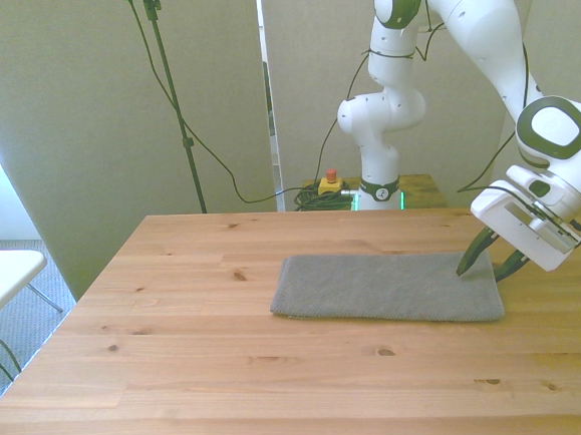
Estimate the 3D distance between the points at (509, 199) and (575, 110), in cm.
15.9
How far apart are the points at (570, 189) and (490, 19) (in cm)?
31.1
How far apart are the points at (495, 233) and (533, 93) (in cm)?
28.4
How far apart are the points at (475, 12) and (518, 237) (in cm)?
38.3
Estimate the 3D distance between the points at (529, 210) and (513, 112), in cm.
22.4
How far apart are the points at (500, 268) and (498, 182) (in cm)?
16.5
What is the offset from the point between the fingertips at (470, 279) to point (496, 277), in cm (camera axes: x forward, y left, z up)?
-0.9, -4.4, 0.4
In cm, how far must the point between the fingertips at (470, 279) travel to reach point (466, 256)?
5.1
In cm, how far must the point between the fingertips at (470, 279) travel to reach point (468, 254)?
5.5
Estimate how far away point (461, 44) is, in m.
0.71
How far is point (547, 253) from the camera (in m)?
0.68
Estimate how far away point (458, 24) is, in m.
0.68
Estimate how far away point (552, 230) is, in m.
0.66
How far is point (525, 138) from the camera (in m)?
0.63
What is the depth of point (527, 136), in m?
0.63
